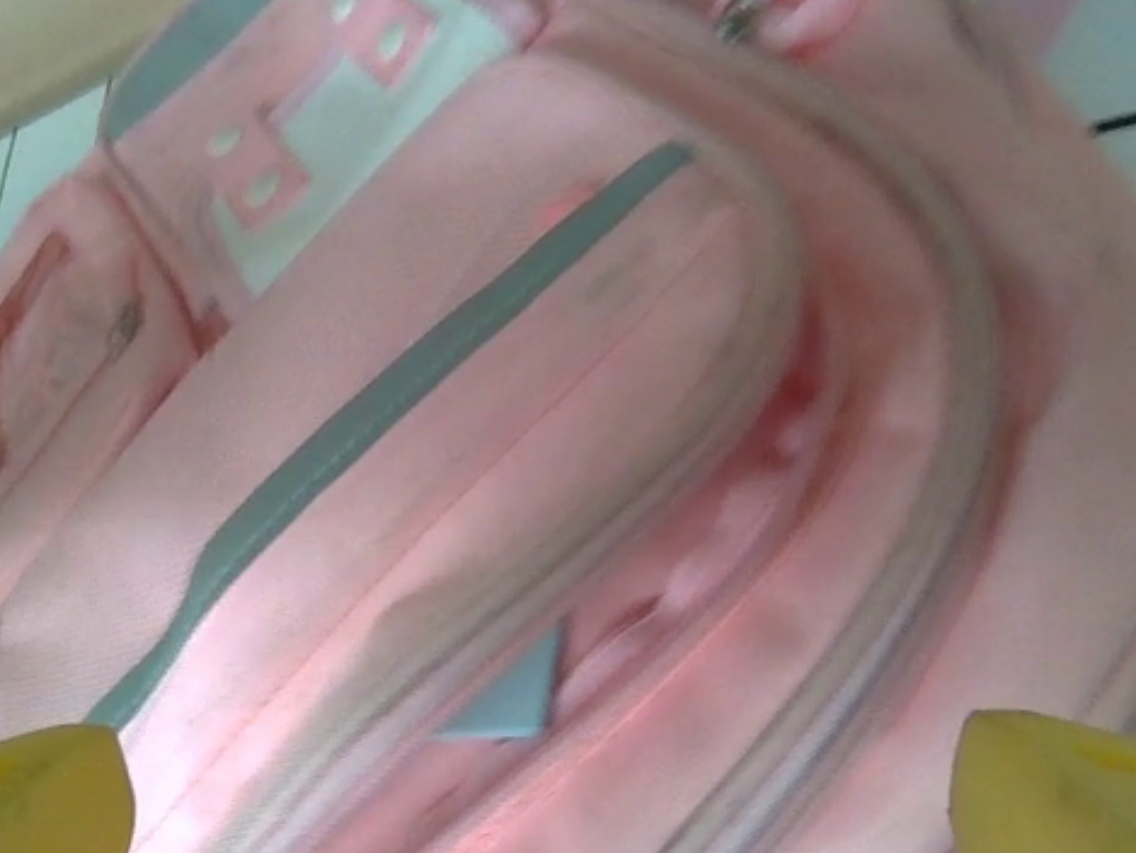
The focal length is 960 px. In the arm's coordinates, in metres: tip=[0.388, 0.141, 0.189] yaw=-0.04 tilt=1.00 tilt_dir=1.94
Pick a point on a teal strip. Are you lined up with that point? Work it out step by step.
Teal strip: pixel (388, 405)
Spot straight below the gripper: (842, 797)
Gap right in the image ≈ -0.065 m
Gap up in the image ≈ 0.075 m
Image right, in the arm's axes = (cos(yaw), sin(yaw)) = (cos(-0.04), sin(-0.04)) = (0.999, -0.040)
Image up, in the arm's axes = (-sin(yaw), cos(yaw)) = (0.040, 0.999)
Move = gap right × image right + gap up × image up = -0.065 × (0.999, -0.040) + 0.075 × (0.040, 0.999) = (-0.062, 0.078) m
Target = tip + move = (0.388, 0.141) + (-0.062, 0.078) = (0.326, 0.219) m
Distance to move = √((-0.062)² + 0.078²) = 0.100 m
Lined up (within 0.02 m)? 0.100 ≥ 0.02, so no
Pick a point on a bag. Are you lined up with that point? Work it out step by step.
Bag: pixel (572, 255)
Spot straight below the gripper: (842, 797)
Gap right in the image ≈ -0.025 m
Gap up in the image ≈ 0.100 m
Image right, in the arm's axes = (cos(yaw), sin(yaw)) = (cos(-0.04), sin(-0.04)) = (0.999, -0.040)
Image up, in the arm's axes = (-sin(yaw), cos(yaw)) = (0.040, 0.999)
Move = gap right × image right + gap up × image up = -0.025 × (0.999, -0.040) + 0.100 × (0.040, 0.999) = (-0.021, 0.101) m
Target = tip + move = (0.388, 0.141) + (-0.021, 0.101) = (0.367, 0.242) m
Distance to move = √((-0.021)² + 0.101²) = 0.103 m
Lined up (within 0.02 m)? 0.103 ≥ 0.02, so no
